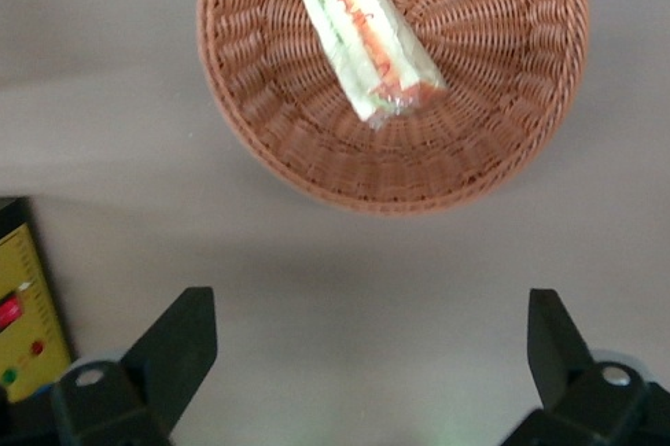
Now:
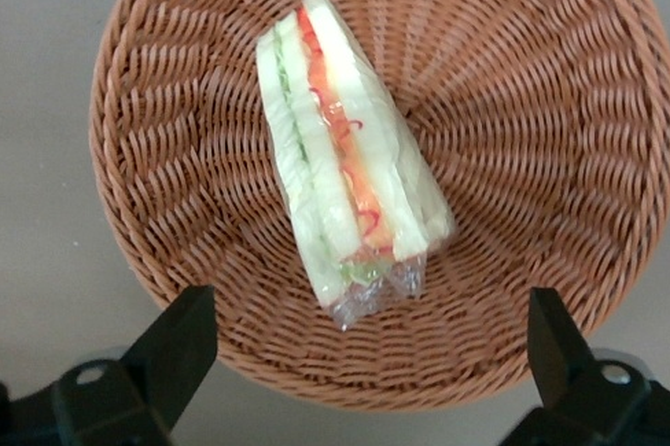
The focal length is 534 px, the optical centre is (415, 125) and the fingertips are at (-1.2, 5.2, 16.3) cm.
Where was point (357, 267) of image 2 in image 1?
[381, 97]
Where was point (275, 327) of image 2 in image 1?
[334, 170]
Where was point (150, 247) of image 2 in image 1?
[246, 121]
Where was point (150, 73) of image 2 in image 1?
[231, 5]
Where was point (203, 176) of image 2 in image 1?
[272, 74]
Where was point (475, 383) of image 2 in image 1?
[472, 188]
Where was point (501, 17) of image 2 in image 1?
out of view
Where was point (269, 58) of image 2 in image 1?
out of view
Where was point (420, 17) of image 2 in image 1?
out of view
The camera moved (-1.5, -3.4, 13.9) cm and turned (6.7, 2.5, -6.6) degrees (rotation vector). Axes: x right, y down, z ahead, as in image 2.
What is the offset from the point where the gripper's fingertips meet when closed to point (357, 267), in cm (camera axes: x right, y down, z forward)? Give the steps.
Same point in image 1: (381, 97)
Lens distortion: small
Without the rotation = (381, 97) rotated by (-6.7, -2.5, 6.6) degrees = (357, 154)
Parallax in y = 154 - 267 = -113 px
Pixels from centre = 154 - 125 = 29 px
Depth = (focal length * move down - pixels from centre * move ahead) / parallax = (534 * (-3.4) - 29 * 13.9) / (-113) = (-1815.6 - 403.1) / (-113) = -2218.7 / (-113) = 19.6 cm
Right of the camera = (x - centre x) * depth / focal length = (357 - 415) * 19.6 / 534 = -2.1 cm
Down from the camera = (y - centre y) * depth / focal length = (267 - 125) * 19.6 / 534 = 5.2 cm
From the fingertips = (right, down, depth) - fingertips = (-2.1, 5.2, 19.6) - (-1.2, 5.2, 16.3) = (-0.9, 0.0, 3.3) cm
Would closing now pinch that exact spot? no
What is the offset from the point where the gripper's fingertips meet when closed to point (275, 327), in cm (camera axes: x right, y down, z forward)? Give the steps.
Same point in image 1: (334, 170)
Lens distortion: small
Without the rotation = (334, 170) rotated by (-6.7, -2.5, 6.6) degrees = (300, 223)
Parallax in y = 223 - 327 = -104 px
Pixels from centre = 223 - 125 = 98 px
Depth = (focal length * move down - pixels from centre * move ahead) / parallax = (534 * (-3.4) - 98 * 13.9) / (-104) = (-1815.6 - 1362.2) / (-104) = -3177.8 / (-104) = 30.6 cm
Right of the camera = (x - centre x) * depth / focal length = (275 - 415) * 30.6 / 534 = -8.0 cm
Down from the camera = (y - centre y) * depth / focal length = (327 - 125) * 30.6 / 534 = 11.6 cm
From the fingertips = (right, down, depth) - fingertips = (-8.0, 11.6, 30.6) - (-1.2, 5.2, 16.3) = (-6.8, 6.4, 14.3) cm
Would closing now pinch that exact spot? no
